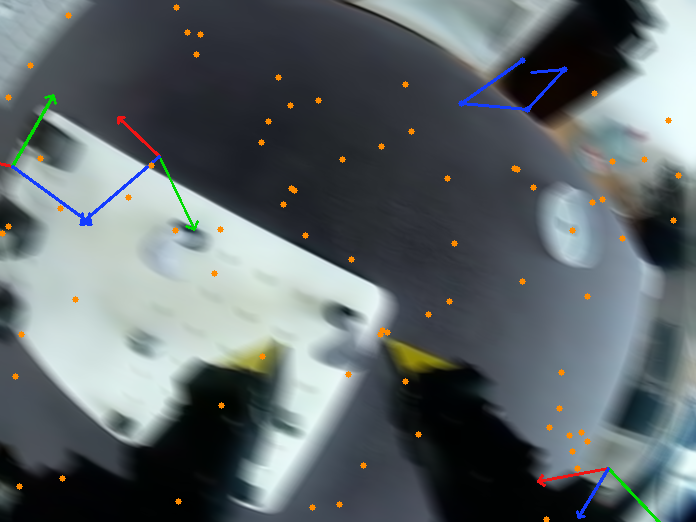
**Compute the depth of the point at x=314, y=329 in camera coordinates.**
5.2 inches

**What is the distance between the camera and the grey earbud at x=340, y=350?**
3.9 inches

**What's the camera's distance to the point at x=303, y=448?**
5.0 inches

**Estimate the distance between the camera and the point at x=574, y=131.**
47.8 inches

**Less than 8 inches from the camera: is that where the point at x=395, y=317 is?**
Yes

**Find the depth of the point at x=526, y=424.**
6.3 inches

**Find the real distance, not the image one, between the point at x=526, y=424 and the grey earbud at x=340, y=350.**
7.2 inches

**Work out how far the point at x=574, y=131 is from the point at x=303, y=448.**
80.3 inches

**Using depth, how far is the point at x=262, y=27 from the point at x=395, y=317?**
8.4 inches

